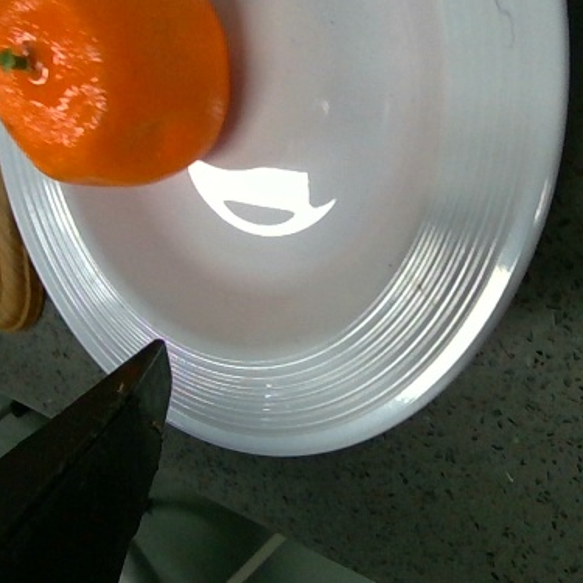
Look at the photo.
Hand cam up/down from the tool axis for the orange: up
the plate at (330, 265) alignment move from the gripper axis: 0.017 m left; 0.039 m down
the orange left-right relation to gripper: left
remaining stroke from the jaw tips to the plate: 0.083 m
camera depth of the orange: 0.162 m
